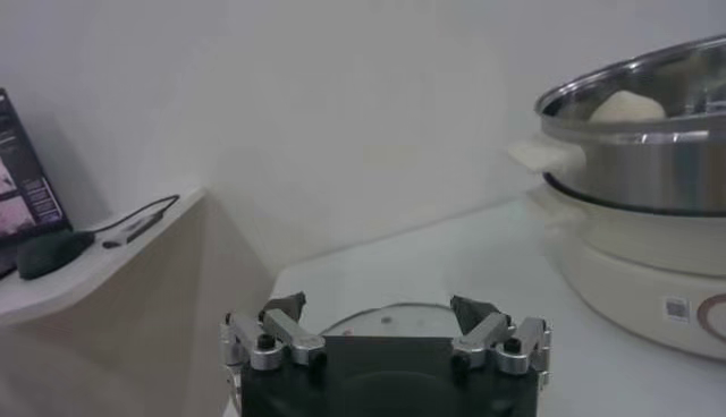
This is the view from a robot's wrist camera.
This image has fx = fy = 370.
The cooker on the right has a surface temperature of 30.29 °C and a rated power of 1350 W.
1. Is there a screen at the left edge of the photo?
Yes, there is.
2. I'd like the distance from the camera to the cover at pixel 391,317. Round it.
Roughly 19 in.
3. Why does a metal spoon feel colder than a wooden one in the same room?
Metal conducts heat away from your hand faster than wood does.
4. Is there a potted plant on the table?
No, there isn't.
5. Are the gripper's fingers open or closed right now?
Open
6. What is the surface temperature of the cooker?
30.29 °C
